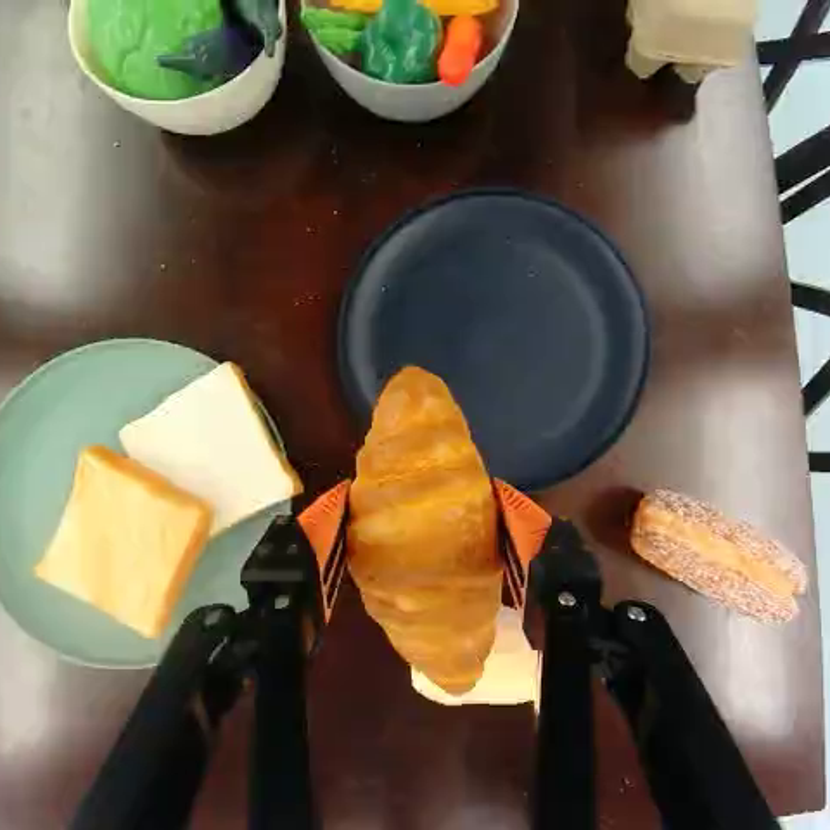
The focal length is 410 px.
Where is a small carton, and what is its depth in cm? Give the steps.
Location: (689, 31)
Edge pixels: (628, 42), (753, 42)
Size in the image = 753 - 628 = 125 px
Actual size ≈ 9.9 cm
Distance from the camera = focal length × actual size / size in the image = 410 × 9.9 / 125 = 32.5 cm
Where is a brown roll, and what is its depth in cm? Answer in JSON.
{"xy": [718, 554], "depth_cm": 29.3}
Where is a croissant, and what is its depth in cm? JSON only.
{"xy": [421, 580], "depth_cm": 15.4}
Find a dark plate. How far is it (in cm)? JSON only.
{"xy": [519, 329], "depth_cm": 35.2}
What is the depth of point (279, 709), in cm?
9.5
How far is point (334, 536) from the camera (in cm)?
15.4
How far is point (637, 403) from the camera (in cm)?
33.8
